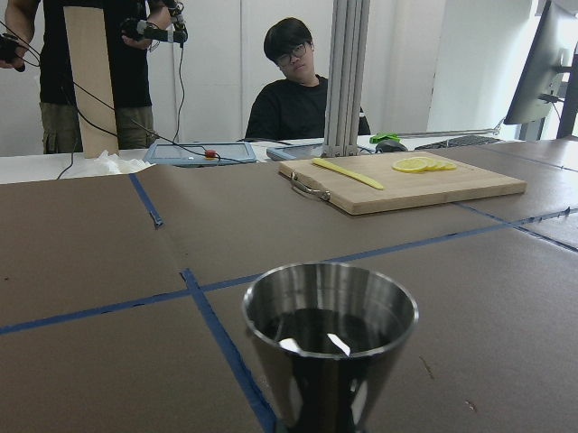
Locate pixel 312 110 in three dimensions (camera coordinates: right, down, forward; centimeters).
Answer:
(9.7, -46.7, 180.7)

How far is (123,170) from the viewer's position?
2.885 feet

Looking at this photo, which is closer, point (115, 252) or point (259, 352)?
point (259, 352)

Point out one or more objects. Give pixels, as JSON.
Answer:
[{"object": "jigger", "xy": [330, 333]}]

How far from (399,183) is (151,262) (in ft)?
1.258

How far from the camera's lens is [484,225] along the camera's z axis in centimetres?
53.0

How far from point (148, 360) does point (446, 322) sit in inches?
8.71

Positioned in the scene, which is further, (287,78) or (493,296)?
(287,78)

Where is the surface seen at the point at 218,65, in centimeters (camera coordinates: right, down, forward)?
(-43.6, -93.9, 256.4)

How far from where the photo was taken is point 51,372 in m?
0.262

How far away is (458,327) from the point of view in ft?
1.059

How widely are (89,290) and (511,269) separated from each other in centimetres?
39.4

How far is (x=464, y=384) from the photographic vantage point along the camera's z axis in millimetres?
265

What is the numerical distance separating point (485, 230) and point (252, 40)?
2.419 metres

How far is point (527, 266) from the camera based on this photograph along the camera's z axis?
423mm

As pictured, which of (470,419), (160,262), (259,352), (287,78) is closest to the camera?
(259,352)

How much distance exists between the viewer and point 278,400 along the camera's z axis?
0.623 feet

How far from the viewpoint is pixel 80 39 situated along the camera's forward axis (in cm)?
110.1
